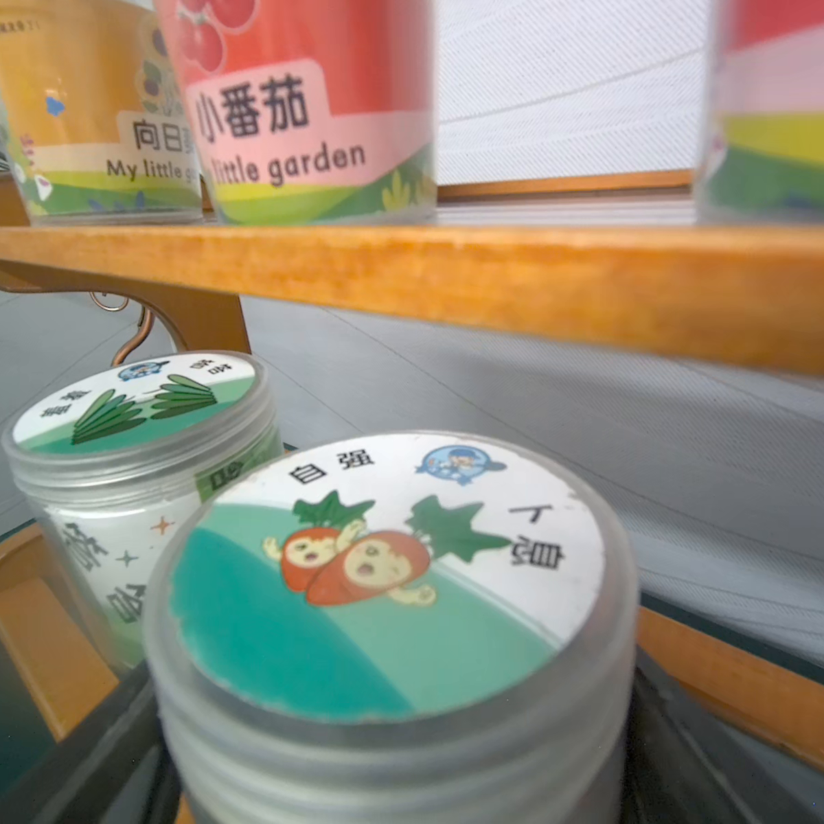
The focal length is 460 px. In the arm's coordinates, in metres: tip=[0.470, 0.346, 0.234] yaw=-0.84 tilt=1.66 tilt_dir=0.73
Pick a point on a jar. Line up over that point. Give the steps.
Jar: at (392, 616)
Spot straight below the gripper: (390, 664)
Gap right in the image ≈ 0.002 m
Gap up in the image ≈ -0.018 m, after correcting for the viewing angle (in raw pixels, the point is above the landing spot)
Image right, in the arm's axes = (cos(yaw), sin(yaw)) = (cos(-0.84), sin(-0.84)) = (0.667, -0.745)
Image up, in the arm's axes = (-sin(yaw), cos(yaw)) = (0.745, 0.667)
Move = gap right × image right + gap up × image up = 0.002 × (0.667, -0.745) + (-0.018) × (0.745, 0.667) = (-0.012, -0.013) m
New position = tip + move = (0.470, 0.346) + (-0.012, -0.013) = (0.458, 0.333) m
Distance to move = √((-0.012)² + (-0.013)²) = 0.018 m
Lined up to begin with (within 0.02 m)? 0.018 < 0.02, so yes
